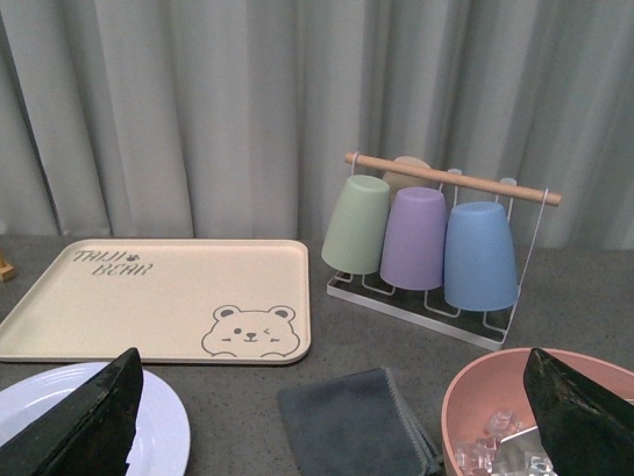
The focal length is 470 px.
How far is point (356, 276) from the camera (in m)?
0.66
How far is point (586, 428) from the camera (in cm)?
8.2
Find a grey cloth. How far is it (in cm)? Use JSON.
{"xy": [361, 447], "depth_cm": 41.6}
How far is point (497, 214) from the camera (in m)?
0.50
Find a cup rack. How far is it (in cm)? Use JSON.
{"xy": [426, 308], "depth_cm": 59.6}
